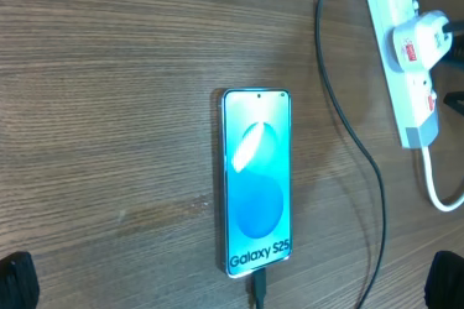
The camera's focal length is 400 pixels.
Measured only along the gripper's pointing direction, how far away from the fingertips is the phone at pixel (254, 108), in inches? 8.7in
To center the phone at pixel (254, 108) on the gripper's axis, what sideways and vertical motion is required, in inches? 0.6in to the right and 2.0in down
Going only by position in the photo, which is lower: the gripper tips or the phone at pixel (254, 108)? the gripper tips
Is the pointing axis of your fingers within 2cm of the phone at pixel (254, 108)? no
